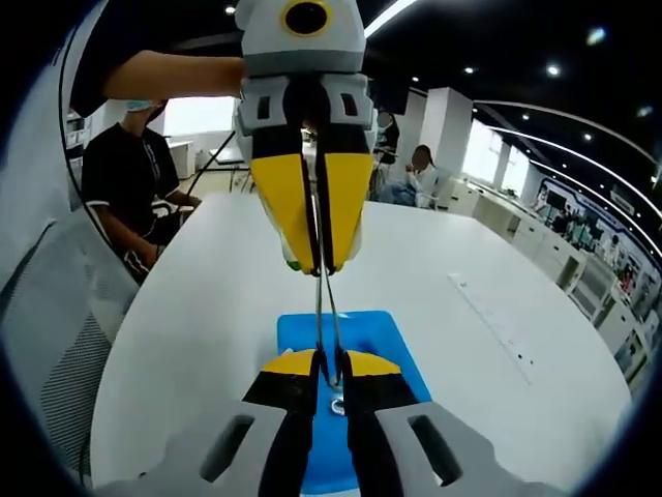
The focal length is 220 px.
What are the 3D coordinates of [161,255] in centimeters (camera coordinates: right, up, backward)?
(-32.1, -0.5, -31.7)

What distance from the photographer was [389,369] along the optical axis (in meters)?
0.086

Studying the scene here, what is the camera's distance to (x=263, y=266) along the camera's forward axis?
35.3cm

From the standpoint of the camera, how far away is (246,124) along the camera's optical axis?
88 mm

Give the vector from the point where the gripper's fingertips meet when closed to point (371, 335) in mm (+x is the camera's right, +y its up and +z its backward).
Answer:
(41, -36, -116)

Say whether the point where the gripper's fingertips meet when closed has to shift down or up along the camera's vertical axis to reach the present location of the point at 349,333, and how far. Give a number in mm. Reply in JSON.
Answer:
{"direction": "down", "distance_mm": 30}

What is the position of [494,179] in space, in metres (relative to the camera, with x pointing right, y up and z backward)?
(4.079, 1.844, -4.173)

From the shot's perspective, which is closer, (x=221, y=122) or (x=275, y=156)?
(x=275, y=156)

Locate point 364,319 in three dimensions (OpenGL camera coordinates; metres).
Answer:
(0.035, -0.073, -0.231)

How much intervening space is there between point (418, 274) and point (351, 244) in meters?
0.369

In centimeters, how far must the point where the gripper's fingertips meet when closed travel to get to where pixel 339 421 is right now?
10.3

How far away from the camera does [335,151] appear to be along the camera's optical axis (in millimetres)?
87

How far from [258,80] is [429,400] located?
275 mm

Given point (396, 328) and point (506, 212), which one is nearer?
point (396, 328)

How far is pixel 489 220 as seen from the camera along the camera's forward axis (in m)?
2.482

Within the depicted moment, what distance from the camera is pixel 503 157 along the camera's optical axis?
3.918 metres

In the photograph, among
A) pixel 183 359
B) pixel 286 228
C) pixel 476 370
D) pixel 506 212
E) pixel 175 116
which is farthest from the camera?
pixel 175 116

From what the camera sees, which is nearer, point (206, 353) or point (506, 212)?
point (206, 353)

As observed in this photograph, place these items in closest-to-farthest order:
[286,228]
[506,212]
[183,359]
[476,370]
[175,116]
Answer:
1. [286,228]
2. [183,359]
3. [476,370]
4. [506,212]
5. [175,116]

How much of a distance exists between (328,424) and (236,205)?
569 millimetres

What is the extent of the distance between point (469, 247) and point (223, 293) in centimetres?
65.8

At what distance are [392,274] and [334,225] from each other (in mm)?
339

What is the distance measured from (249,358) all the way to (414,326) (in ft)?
0.732

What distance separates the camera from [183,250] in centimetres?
34.6

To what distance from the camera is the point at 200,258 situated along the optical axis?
1.107 feet

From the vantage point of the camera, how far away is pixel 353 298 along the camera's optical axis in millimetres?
323

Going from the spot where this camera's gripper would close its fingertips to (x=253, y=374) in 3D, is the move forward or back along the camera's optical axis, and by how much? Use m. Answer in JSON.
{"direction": "forward", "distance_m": 0.065}
